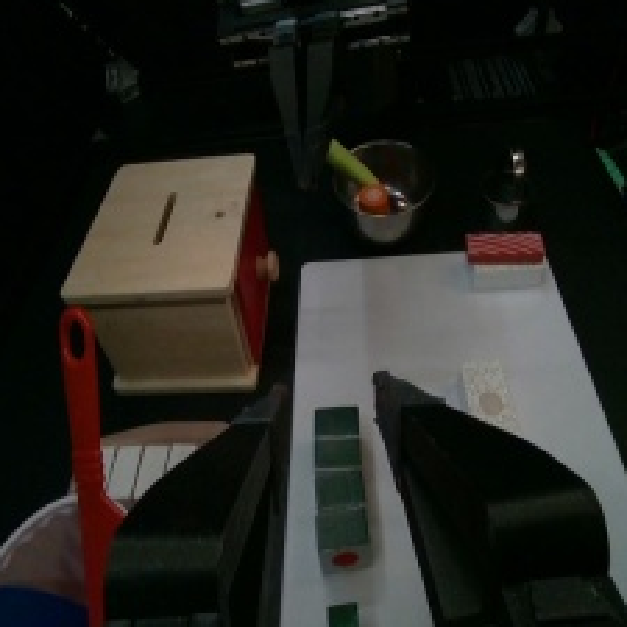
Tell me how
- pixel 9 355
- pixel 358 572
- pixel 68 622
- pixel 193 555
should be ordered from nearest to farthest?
pixel 193 555 → pixel 68 622 → pixel 358 572 → pixel 9 355

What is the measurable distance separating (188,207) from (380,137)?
0.32 m

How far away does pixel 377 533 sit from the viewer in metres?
0.33

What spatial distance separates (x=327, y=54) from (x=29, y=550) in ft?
0.99

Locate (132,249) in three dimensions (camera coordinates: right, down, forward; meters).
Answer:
(-0.161, -0.043, 0.387)

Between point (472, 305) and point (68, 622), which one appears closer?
point (68, 622)

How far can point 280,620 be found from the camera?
0.31 meters

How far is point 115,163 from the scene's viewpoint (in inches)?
26.84

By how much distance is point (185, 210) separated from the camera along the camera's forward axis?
40.8 centimetres

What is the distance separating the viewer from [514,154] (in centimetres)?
45.4

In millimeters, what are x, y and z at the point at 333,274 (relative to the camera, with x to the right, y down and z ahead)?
(22, -33, 488)

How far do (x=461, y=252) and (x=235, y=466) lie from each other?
436 mm

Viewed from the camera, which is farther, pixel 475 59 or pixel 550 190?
pixel 475 59

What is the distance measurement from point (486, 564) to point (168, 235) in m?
0.37

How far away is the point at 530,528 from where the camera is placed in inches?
2.76

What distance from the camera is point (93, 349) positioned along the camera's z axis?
25.2cm

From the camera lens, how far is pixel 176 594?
0.226ft

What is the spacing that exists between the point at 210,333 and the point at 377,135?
364 millimetres

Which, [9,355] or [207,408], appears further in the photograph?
[9,355]

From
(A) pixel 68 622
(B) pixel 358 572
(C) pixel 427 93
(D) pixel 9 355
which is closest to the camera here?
(A) pixel 68 622

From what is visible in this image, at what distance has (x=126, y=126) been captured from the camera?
740 millimetres

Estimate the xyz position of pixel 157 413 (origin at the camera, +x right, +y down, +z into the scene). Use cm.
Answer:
(-15.1, 7.3, 41.8)
